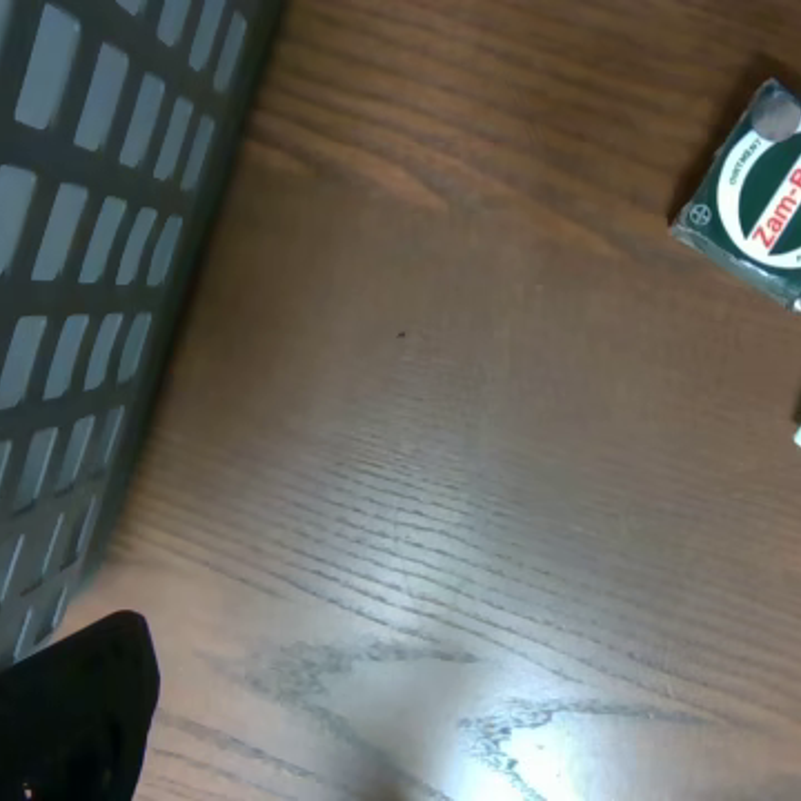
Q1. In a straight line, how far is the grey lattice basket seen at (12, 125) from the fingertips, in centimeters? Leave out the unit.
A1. 15.2

